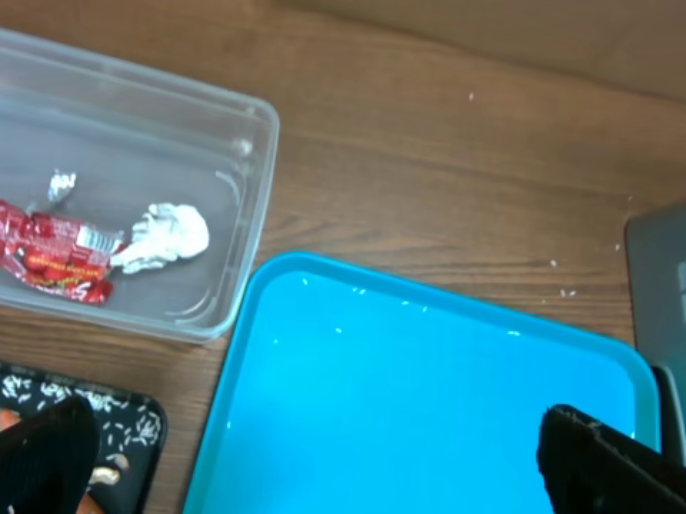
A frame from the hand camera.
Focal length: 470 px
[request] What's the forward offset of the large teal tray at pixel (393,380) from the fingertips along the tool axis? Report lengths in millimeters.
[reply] About 256 millimeters
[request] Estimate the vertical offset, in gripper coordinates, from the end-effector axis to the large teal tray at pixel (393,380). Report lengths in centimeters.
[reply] Down 21 centimeters
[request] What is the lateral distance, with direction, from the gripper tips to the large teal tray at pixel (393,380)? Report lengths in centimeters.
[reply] Right 7 centimeters
